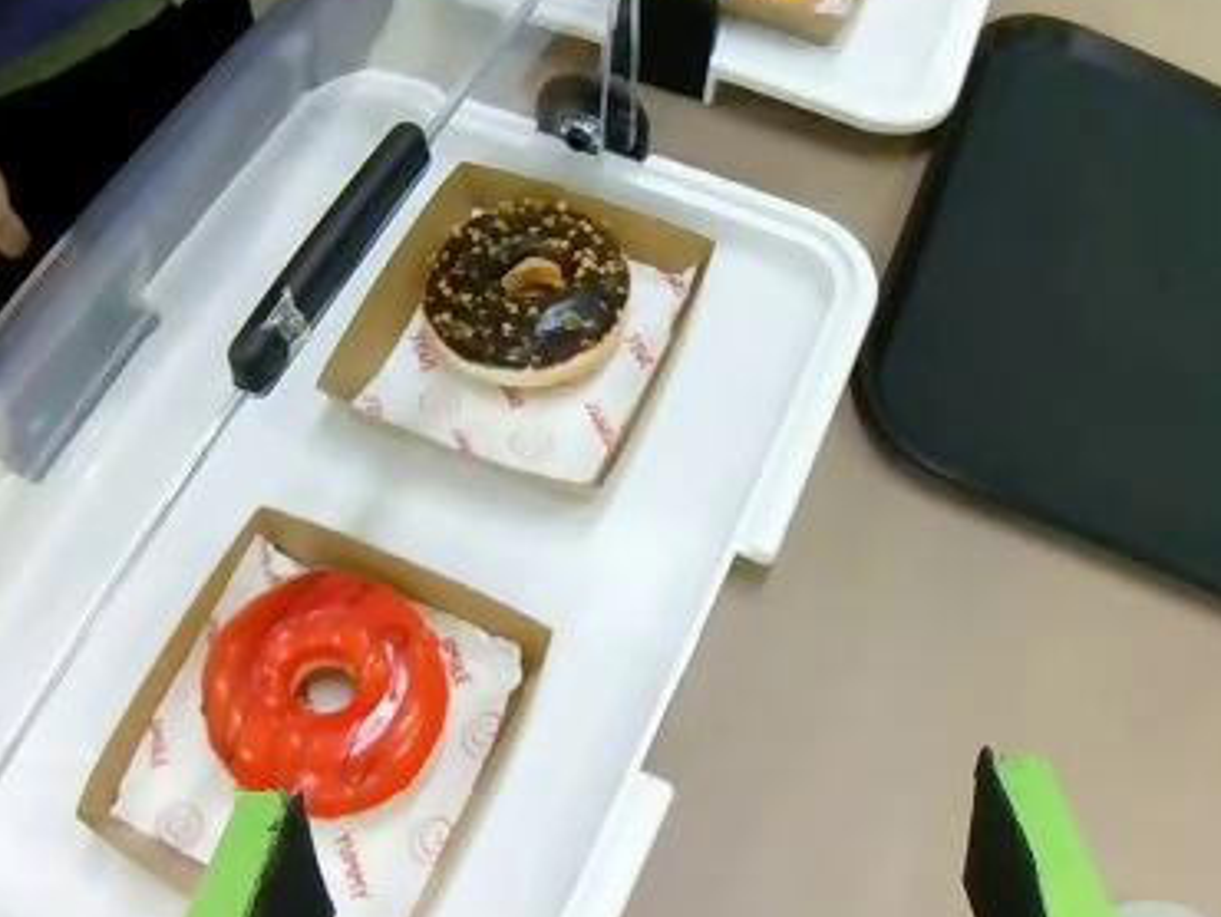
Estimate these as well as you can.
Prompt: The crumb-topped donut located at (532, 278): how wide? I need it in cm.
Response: ~8.8 centimeters

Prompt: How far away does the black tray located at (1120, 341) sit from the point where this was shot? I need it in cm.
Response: ~54.6 centimeters

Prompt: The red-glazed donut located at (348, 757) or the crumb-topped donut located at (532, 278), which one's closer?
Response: the red-glazed donut

